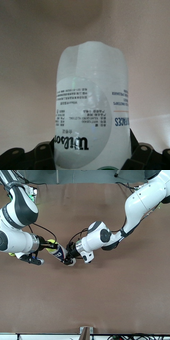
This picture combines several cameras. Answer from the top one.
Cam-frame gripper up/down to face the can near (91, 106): up
